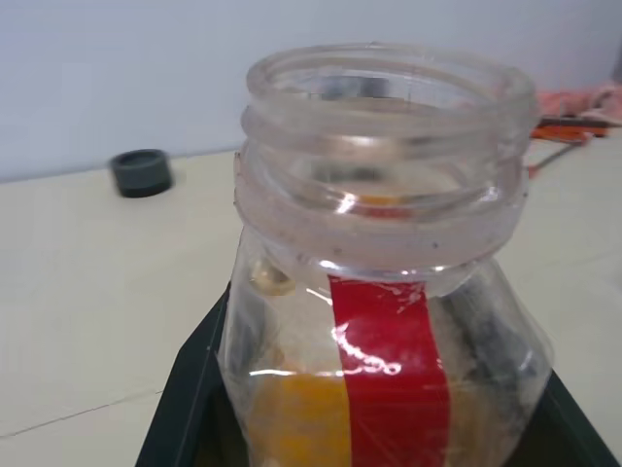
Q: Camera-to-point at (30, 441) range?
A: 198 millimetres.
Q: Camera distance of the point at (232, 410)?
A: 64 millimetres.
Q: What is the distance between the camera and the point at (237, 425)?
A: 64 millimetres.
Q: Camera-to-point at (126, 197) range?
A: 425 millimetres.
